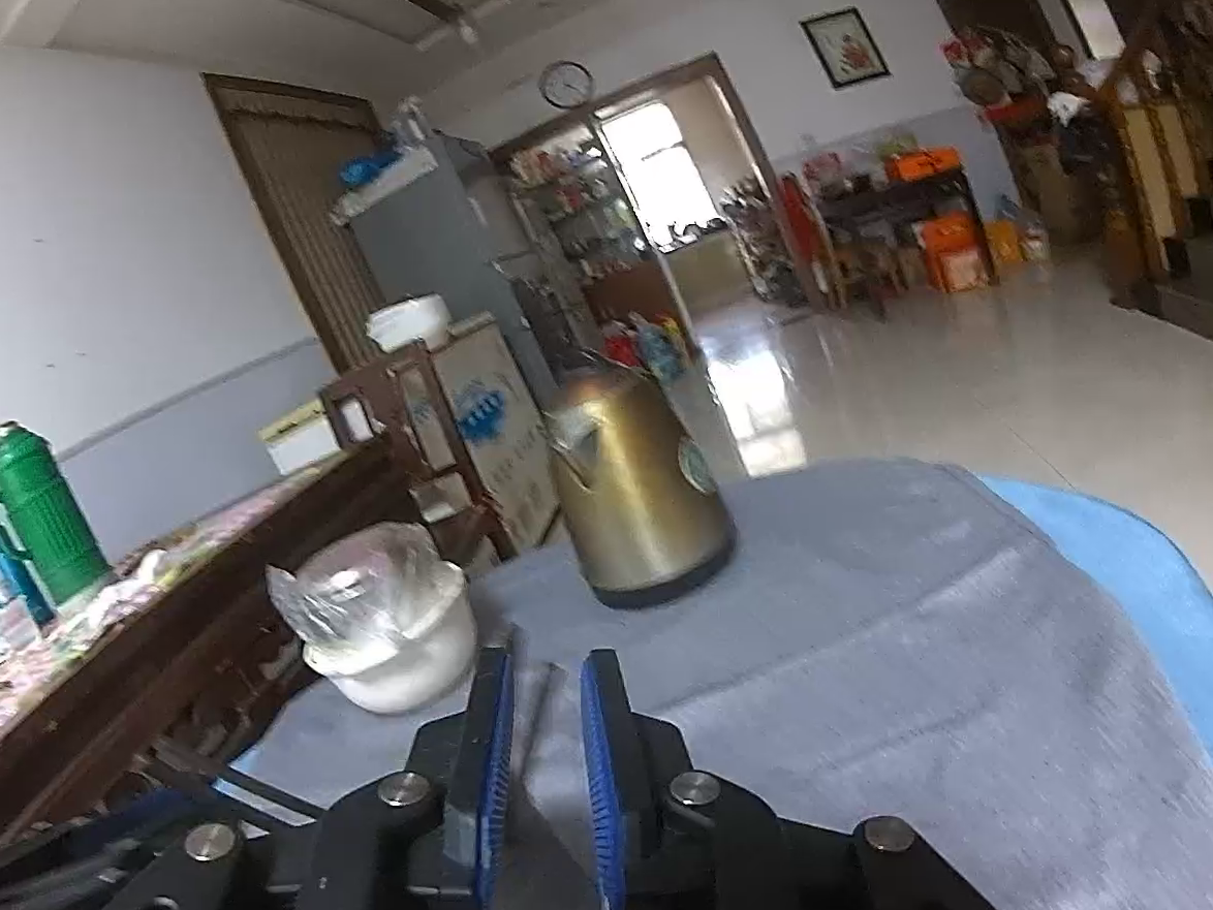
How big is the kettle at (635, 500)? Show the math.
True span ≈ 22.9 cm
Endpoints: (578, 371), (678, 595)
Span in pixels = √((678 − 578)² + (595 − 371)²) = 245 px
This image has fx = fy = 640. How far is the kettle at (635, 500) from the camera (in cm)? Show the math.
Depth = focal length × true span / span in pixels = 640 × 22.9 / 245 = 59.8 cm
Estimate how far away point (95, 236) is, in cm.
168.4
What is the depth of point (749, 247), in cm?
411.0
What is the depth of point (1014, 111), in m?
2.631
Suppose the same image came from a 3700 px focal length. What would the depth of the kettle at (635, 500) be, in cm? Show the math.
Depth = focal length × true span / span in pixels = 3700 × 22.9 / 245 = 345.8 cm
